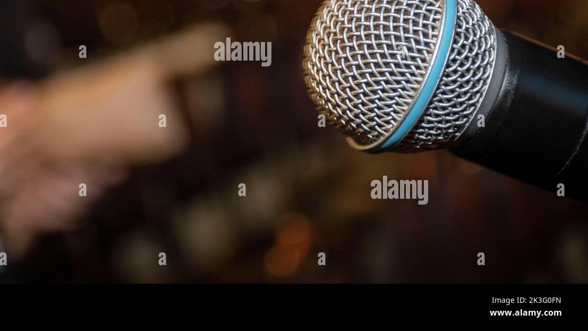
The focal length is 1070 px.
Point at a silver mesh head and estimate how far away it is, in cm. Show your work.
Location: (397, 59)
Edges: (307, 36), (488, 82)
Span in the image = sqrt((488 - 307)^2 + (82 - 36)^2) = 187 px
Actual span: about 5.3 cm
Depth = focal length * actual span / span in the image = 1070 * 5.3 / 187 = 30.3 cm
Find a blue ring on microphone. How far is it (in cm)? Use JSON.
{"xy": [434, 68], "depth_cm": 29.1}
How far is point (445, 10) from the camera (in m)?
0.30
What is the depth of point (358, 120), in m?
0.31
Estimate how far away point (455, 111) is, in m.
0.29
